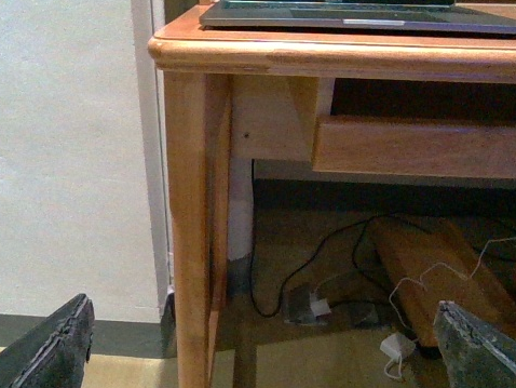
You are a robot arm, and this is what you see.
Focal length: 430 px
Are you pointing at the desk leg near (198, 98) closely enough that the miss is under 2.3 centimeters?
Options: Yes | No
No
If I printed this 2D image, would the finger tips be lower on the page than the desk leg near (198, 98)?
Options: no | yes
yes
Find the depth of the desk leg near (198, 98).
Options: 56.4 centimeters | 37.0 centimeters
37.0 centimeters
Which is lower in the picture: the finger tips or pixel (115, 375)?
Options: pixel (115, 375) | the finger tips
pixel (115, 375)
